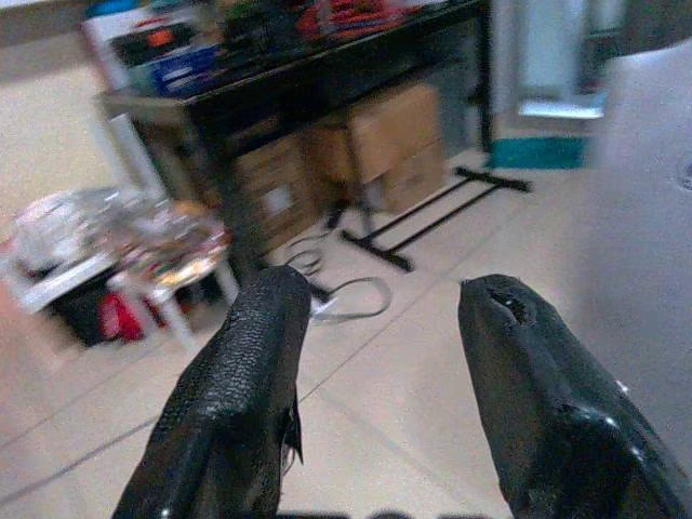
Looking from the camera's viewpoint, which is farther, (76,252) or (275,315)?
(76,252)

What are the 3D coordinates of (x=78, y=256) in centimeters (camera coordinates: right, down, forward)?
(-80.4, -0.5, 129.3)

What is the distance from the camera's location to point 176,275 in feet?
3.730

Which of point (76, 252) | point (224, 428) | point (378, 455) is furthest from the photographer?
point (76, 252)

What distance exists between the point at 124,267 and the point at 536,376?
4.049 ft

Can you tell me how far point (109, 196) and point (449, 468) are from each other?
43.29 inches

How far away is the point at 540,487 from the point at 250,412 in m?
0.044

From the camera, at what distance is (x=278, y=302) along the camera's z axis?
77 millimetres

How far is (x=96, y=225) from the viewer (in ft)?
3.918

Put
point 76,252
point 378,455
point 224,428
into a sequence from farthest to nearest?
point 76,252, point 378,455, point 224,428

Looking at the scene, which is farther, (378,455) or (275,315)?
(378,455)

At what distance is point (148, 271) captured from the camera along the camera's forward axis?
3.662 ft

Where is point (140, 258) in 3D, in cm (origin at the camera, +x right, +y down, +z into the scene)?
(-53.3, 0.1, 111.1)

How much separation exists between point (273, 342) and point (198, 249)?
1161 mm

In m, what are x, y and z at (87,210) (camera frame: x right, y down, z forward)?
(-0.714, -0.130, 1.187)

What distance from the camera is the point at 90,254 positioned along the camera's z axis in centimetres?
130.4

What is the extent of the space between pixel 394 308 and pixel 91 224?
87.9cm

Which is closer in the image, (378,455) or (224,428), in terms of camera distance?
(224,428)

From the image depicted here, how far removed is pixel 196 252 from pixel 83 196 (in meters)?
0.361

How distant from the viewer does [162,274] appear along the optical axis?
3.700 feet

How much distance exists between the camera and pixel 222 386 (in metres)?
0.062

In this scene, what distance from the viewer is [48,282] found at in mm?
1242

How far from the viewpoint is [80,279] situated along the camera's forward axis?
4.162 ft
